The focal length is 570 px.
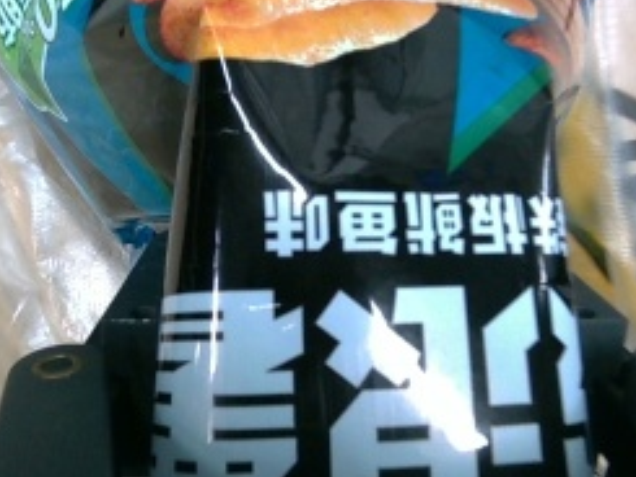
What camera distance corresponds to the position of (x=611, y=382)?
0.075 meters

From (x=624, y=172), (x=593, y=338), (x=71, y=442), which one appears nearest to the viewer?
(x=71, y=442)

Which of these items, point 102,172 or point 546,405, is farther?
point 102,172

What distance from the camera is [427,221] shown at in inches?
2.56

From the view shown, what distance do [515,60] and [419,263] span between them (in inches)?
1.12

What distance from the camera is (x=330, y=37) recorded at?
0.214 feet

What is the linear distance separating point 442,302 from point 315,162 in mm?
21

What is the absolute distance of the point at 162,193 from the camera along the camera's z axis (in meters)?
0.089

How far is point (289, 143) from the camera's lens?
0.063 meters

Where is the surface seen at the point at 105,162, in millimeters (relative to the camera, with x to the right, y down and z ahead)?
(-34, -12, 89)

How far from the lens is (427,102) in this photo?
0.219 feet

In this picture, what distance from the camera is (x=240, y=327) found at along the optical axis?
2.42 inches

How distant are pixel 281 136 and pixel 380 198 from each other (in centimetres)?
1.3

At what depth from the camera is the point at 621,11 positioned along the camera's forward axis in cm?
16.5

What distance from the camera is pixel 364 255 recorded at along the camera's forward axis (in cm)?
6.3

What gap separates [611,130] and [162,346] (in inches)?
5.97

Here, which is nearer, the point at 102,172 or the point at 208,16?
the point at 208,16

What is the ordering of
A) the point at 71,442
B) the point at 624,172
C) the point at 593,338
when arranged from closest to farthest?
the point at 71,442 < the point at 593,338 < the point at 624,172

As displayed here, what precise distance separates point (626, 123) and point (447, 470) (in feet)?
0.457

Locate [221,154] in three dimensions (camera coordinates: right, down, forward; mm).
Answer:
(-11, -10, 63)

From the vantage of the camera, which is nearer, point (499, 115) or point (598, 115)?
point (499, 115)

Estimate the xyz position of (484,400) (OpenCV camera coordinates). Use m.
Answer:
(0.018, 0.018, 0.064)

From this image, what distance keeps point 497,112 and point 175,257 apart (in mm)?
42
